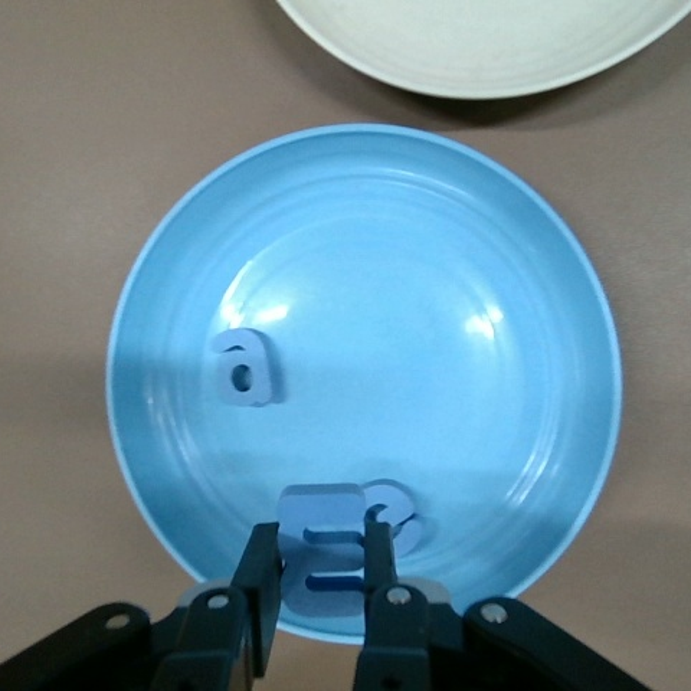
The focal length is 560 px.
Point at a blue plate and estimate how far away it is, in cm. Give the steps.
Position in the image: (527, 288)
Opposite edges: (115, 452), (607, 302)
Apparent span = sqrt((607 - 115)**2 + (452 - 302)**2) = 514 px
Real span ~ 20.1 cm
Distance from the camera = focal length * real span / apparent span = 560 * 20.1 / 514 = 21.9 cm
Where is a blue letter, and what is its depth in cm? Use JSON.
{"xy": [321, 544], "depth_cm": 14.9}
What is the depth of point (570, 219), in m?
0.226
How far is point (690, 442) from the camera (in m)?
0.221
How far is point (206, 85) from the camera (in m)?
0.247
